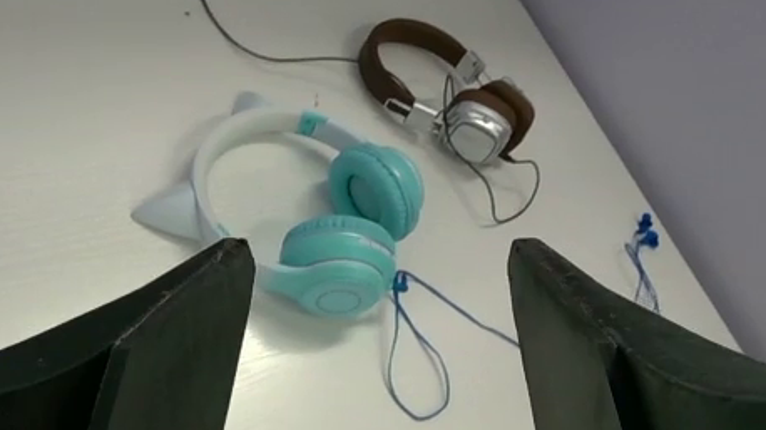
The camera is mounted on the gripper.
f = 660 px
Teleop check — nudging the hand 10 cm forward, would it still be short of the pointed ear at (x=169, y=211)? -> yes
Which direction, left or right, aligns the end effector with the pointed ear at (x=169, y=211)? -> left
